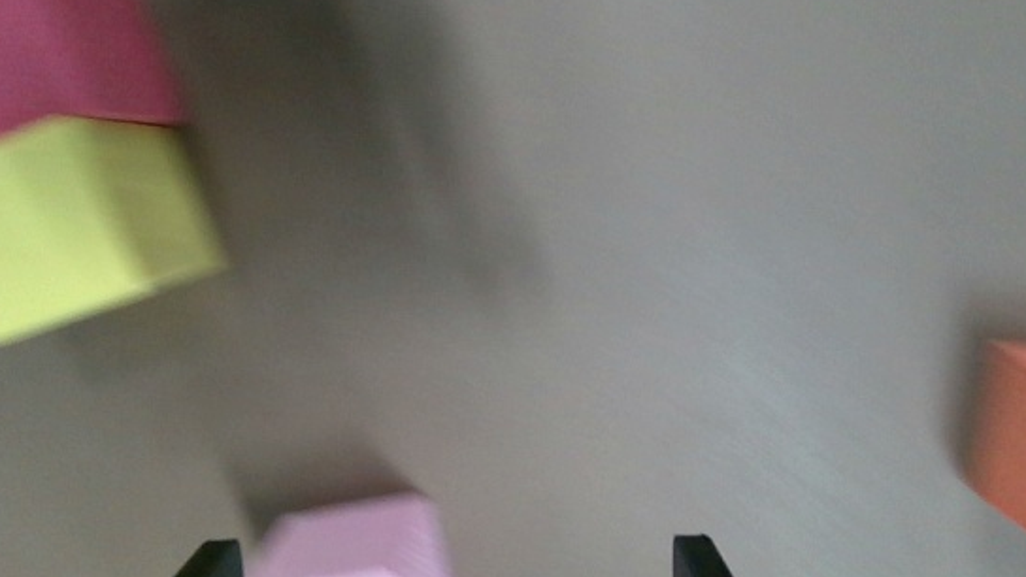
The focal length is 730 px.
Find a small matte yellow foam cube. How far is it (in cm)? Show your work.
Position in the image: (65, 219)
Opposite edges: (27, 127), (96, 312)
Apparent span = √((96 − 27)² + (312 − 127)²) = 197 px
Physical span ≈ 6.3 cm
Depth = focal length × physical span / apparent span = 730 × 6.3 / 197 = 23.3 cm
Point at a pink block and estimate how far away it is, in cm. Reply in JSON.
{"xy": [23, 27], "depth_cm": 22.9}
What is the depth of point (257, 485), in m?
0.312
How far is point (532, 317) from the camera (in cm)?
29.5
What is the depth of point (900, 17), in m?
0.271
